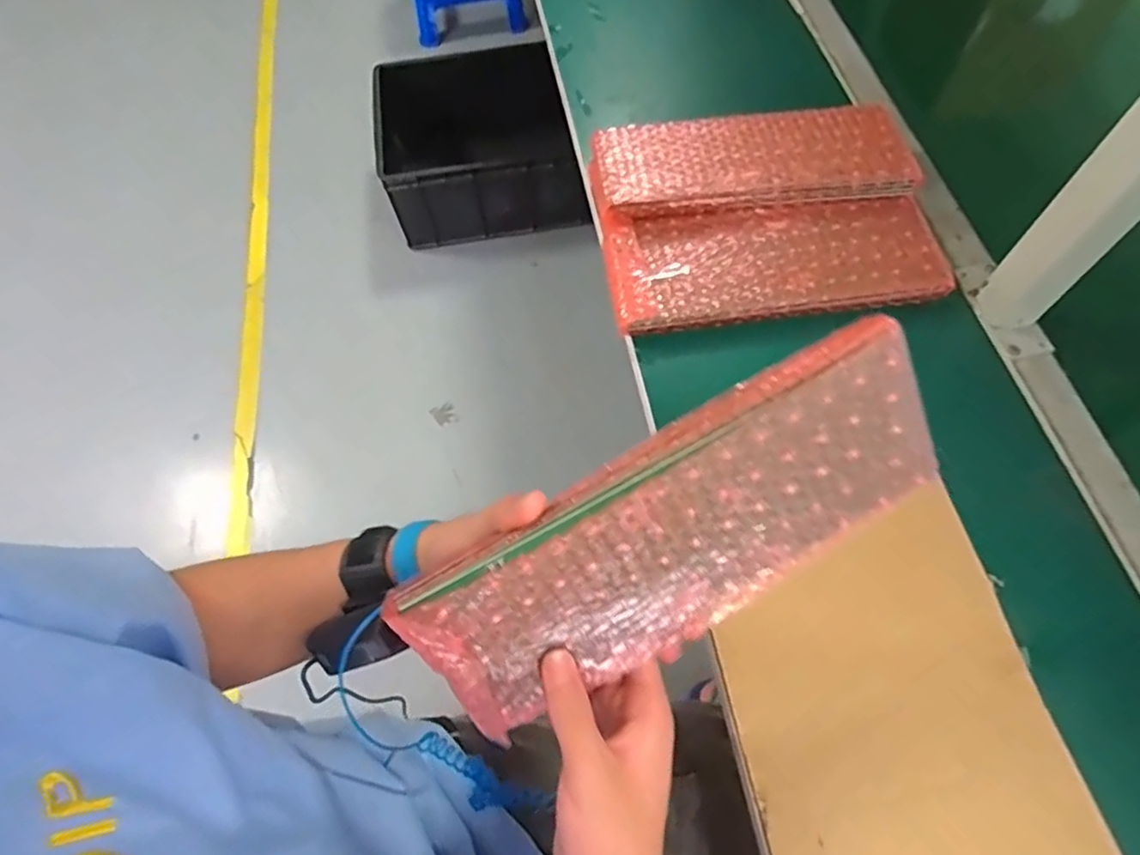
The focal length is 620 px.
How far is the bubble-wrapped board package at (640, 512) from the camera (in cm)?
32.8
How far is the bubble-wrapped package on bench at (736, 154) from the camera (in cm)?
57.3
